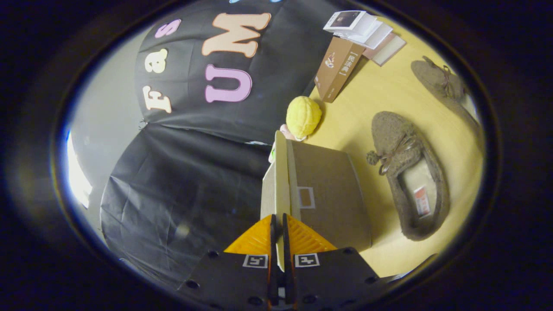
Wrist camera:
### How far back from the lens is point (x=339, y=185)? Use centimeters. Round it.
That's 23 cm.

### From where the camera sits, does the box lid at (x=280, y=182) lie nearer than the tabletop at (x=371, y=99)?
Yes

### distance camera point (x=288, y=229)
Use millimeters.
Depth: 114 mm.

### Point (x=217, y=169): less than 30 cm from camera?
No

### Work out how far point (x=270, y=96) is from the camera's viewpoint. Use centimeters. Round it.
About 80 cm.

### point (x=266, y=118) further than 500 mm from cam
Yes

